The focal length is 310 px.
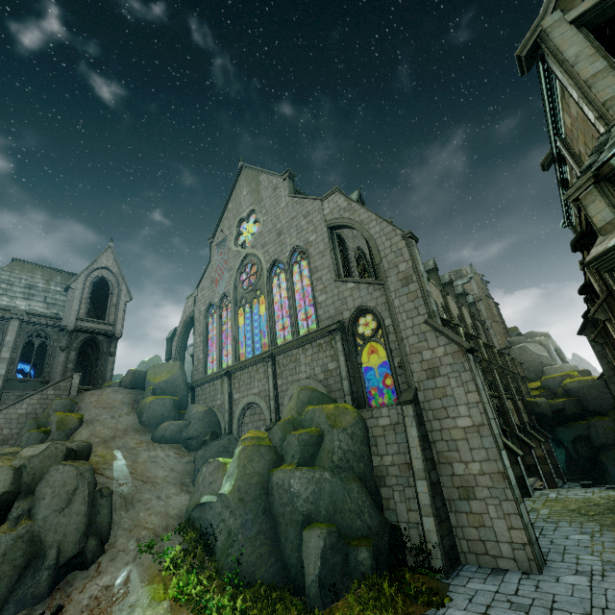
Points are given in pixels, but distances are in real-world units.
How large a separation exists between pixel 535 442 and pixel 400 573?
2726cm

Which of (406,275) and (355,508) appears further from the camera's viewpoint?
(406,275)

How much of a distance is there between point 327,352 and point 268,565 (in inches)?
385

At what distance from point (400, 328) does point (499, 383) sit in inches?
715

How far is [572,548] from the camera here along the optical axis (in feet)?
37.6

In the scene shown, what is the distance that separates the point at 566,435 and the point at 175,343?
150ft

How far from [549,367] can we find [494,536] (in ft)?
146

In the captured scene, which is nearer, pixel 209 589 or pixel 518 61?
pixel 518 61

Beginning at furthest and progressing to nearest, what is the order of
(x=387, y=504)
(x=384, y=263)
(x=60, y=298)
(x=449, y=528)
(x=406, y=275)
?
1. (x=60, y=298)
2. (x=384, y=263)
3. (x=406, y=275)
4. (x=387, y=504)
5. (x=449, y=528)

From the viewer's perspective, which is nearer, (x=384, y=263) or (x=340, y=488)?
(x=340, y=488)

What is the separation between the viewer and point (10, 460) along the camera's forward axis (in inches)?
508

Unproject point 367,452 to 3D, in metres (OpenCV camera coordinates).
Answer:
(2.49, 6.01, 12.77)

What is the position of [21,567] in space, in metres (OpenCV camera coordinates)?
(-9.92, 9.02, 10.67)

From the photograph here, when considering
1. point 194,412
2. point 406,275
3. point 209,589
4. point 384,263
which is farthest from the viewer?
point 194,412

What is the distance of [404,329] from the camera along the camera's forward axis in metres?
15.1

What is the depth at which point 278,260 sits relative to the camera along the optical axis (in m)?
23.1

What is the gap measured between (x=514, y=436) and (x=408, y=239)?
2063 centimetres

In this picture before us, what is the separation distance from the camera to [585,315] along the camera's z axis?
16.0m

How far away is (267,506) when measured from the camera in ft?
41.4

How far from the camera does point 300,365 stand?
744 inches

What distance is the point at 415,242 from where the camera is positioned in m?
16.5

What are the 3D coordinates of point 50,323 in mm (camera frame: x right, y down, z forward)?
(-22100, 1363, 26438)

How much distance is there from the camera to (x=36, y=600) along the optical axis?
10.3 meters
